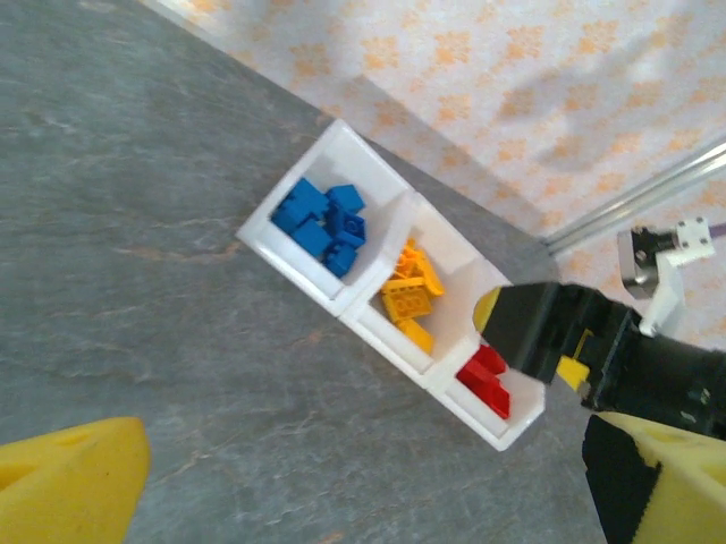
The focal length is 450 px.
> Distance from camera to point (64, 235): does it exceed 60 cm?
no
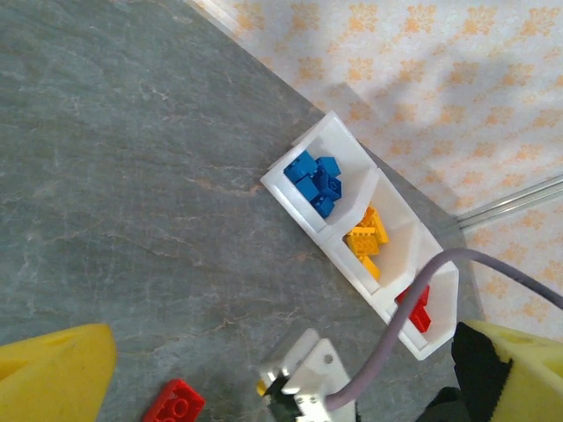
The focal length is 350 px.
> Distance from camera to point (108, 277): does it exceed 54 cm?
no
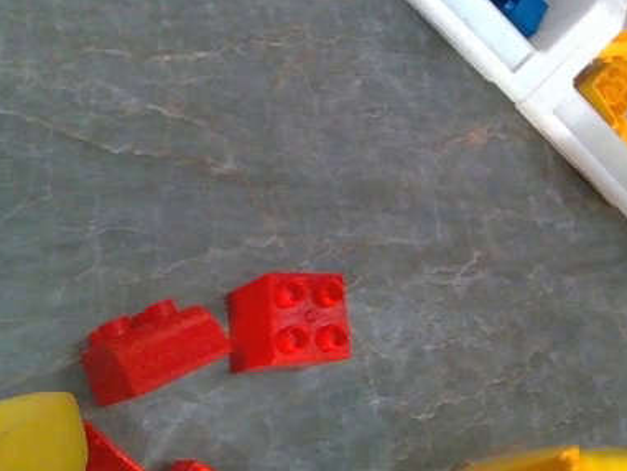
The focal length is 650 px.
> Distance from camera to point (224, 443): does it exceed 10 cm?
yes
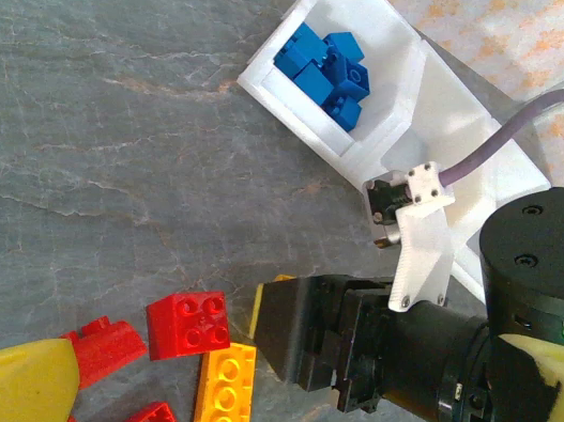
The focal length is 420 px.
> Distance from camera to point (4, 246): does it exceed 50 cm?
no
